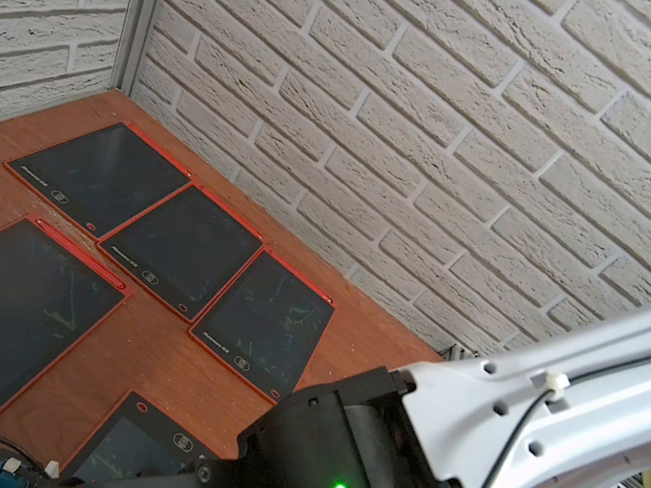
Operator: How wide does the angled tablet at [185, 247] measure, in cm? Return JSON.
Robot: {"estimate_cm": 13.8}
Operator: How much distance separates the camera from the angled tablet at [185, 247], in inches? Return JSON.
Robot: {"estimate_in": 23.5}
